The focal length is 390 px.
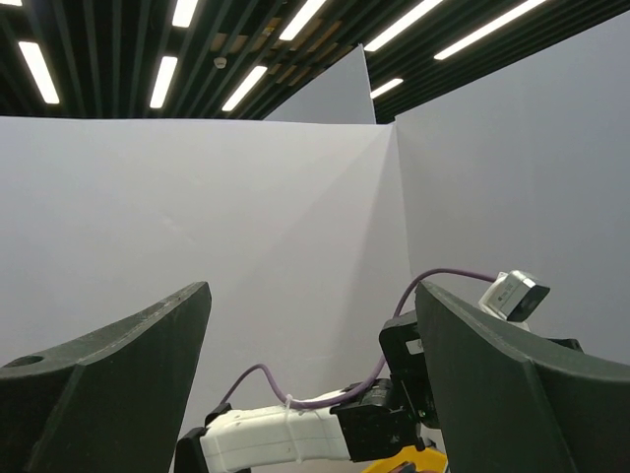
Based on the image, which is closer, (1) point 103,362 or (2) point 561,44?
(1) point 103,362

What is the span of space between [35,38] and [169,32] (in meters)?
0.880

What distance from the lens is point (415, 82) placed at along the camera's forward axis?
13.180 ft

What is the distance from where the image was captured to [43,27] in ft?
8.082

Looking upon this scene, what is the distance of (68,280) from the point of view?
78.1 cm

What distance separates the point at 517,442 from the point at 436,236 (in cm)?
102.3

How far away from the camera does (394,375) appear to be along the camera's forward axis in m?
0.397

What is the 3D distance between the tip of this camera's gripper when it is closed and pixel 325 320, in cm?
89.9

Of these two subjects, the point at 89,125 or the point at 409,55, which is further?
the point at 409,55

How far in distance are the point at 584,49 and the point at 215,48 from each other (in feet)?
9.211

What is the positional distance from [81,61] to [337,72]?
8.364ft

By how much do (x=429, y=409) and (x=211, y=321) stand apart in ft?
2.072

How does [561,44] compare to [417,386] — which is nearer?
[417,386]

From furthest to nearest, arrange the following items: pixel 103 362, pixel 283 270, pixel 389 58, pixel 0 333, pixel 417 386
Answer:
pixel 389 58 → pixel 283 270 → pixel 0 333 → pixel 417 386 → pixel 103 362

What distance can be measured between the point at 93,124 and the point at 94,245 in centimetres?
25.9

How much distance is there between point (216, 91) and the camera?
368.4 cm

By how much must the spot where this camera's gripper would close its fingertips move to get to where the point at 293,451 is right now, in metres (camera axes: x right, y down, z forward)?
(-0.023, 0.215, 0.277)

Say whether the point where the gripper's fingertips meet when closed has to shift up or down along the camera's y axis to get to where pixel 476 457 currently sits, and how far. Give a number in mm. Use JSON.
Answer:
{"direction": "down", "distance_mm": 34}

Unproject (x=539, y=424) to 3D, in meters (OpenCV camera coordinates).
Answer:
(0.039, 0.032, 0.067)

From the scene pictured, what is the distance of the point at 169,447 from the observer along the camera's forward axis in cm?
10.9

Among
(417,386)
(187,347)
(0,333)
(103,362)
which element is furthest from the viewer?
(0,333)

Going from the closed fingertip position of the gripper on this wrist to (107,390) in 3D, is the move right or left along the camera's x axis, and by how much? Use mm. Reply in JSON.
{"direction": "left", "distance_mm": 40}

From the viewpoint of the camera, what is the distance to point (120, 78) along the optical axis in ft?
10.532

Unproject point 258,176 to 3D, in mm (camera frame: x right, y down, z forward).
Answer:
(-142, -159, 966)

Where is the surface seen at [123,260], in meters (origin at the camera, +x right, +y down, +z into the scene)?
(-0.413, 0.043, 0.828)

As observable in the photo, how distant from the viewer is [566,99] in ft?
2.415

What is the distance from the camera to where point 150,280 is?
2.785 feet
